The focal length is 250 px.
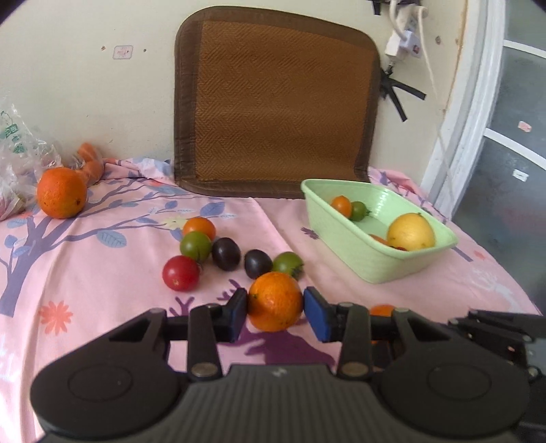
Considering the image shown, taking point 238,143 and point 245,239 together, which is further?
point 238,143

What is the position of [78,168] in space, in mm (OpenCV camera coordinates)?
(-313, -104, 295)

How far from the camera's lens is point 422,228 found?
0.265 meters

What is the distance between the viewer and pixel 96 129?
1.071ft

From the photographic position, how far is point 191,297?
188mm

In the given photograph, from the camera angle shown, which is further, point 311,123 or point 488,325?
point 311,123

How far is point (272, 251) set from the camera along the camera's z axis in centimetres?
26.1

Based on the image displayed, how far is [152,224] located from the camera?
26.1cm

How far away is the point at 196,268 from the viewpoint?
7.48 inches

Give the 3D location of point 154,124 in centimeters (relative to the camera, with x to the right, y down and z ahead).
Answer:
(-21.3, -18.8, 36.6)

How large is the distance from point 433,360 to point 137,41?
0.488 metres

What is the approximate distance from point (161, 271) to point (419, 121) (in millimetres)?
649

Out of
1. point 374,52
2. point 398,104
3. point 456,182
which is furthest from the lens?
point 456,182

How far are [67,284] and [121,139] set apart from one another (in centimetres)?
30.3

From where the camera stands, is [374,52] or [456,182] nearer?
[374,52]

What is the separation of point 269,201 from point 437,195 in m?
0.533

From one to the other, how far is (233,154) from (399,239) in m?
0.305

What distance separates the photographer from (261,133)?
0.419 m

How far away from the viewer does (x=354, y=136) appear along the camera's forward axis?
47.1 centimetres

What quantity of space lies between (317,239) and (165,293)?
18.3 cm

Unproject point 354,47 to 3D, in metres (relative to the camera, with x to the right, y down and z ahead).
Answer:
(0.141, -0.351, 0.367)

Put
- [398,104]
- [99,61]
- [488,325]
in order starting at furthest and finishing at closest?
[398,104] → [99,61] → [488,325]

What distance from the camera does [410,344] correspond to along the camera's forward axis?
68mm
